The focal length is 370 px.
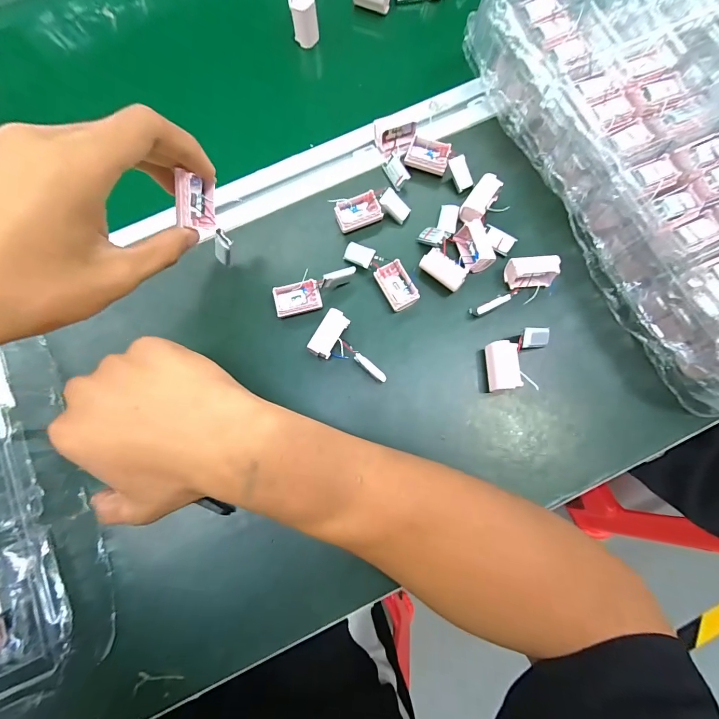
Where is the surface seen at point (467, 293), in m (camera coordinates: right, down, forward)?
(0.084, -0.051, 0.289)

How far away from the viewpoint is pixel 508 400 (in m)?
0.274

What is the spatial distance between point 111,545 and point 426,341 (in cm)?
26.6

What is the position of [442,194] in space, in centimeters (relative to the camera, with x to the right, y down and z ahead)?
(6.9, -13.8, 31.1)

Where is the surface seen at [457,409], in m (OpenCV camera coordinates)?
(0.072, 0.037, 0.273)

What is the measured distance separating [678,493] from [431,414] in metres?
0.358

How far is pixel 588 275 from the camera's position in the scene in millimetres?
290

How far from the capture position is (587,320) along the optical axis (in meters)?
0.291

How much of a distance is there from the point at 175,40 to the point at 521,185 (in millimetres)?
510

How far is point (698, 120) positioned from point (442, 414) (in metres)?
0.264

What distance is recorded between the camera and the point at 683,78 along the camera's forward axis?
26.1 cm

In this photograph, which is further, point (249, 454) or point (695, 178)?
point (695, 178)

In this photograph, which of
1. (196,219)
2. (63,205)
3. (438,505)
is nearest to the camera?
(63,205)

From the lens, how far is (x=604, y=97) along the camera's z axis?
0.863 ft

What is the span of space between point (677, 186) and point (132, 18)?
0.601 m

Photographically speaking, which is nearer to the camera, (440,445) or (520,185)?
(440,445)

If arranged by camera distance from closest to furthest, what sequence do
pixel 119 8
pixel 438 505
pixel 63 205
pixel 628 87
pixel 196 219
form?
pixel 63 205
pixel 438 505
pixel 196 219
pixel 628 87
pixel 119 8

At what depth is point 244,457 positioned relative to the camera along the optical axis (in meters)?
0.181

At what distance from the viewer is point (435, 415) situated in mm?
271

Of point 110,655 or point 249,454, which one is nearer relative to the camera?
point 249,454

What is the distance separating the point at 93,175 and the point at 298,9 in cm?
28.7

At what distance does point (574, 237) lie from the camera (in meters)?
0.293

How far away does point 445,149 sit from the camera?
0.301 metres
